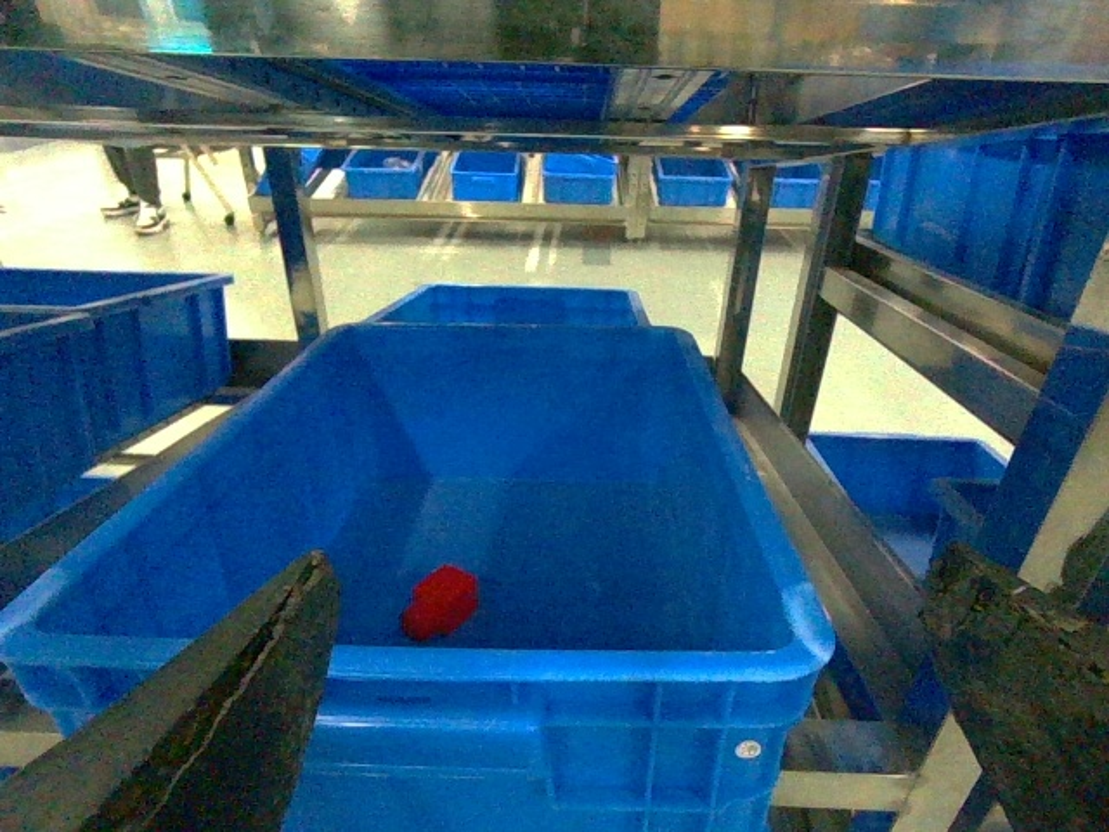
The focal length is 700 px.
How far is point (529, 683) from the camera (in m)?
0.25
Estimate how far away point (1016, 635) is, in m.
0.08
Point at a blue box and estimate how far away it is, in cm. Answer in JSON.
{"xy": [434, 304], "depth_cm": 103.8}
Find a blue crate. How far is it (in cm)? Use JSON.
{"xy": [648, 633], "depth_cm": 51.1}
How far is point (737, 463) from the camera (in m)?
0.40
